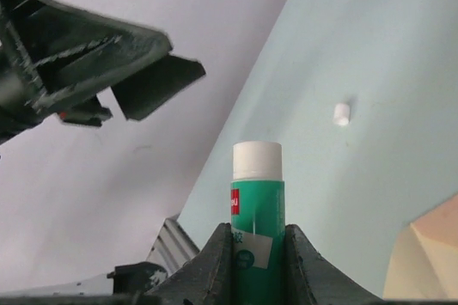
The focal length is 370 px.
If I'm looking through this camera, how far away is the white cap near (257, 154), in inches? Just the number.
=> 5.0
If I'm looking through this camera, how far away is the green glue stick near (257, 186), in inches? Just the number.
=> 4.8
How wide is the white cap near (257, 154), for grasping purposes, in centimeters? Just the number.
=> 1.7
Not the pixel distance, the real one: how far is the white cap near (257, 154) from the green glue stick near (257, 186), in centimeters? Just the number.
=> 1.1
